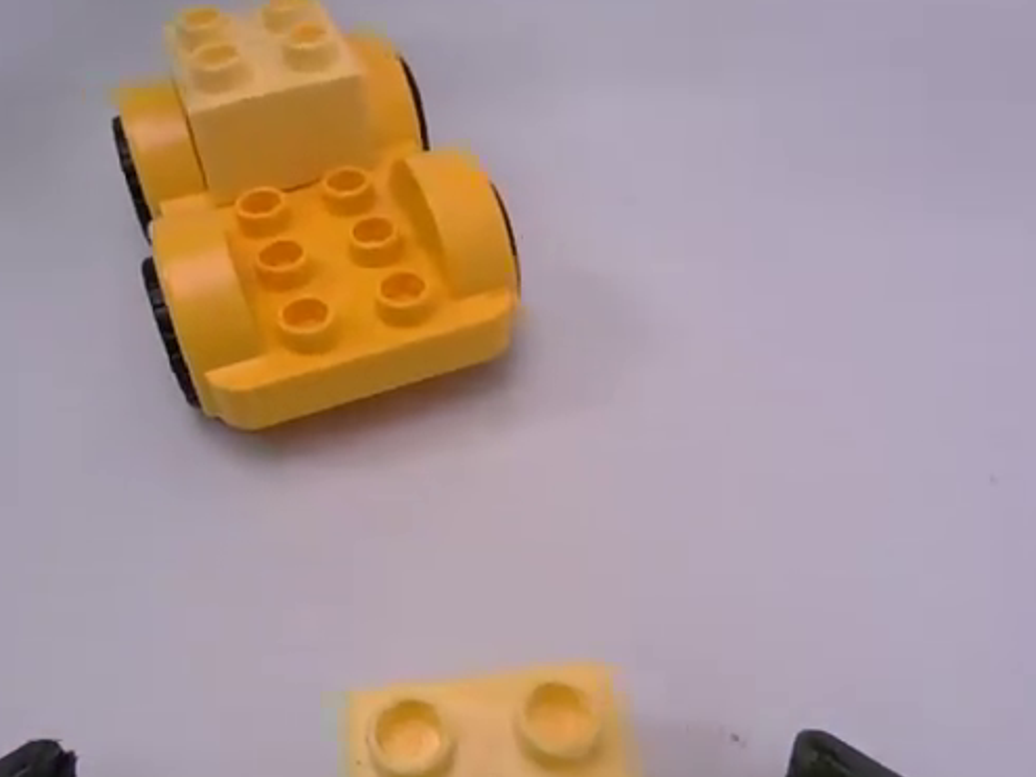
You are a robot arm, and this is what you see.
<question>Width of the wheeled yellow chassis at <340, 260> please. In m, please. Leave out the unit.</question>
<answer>0.054</answer>
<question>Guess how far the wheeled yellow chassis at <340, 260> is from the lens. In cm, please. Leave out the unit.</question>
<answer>14.3</answer>
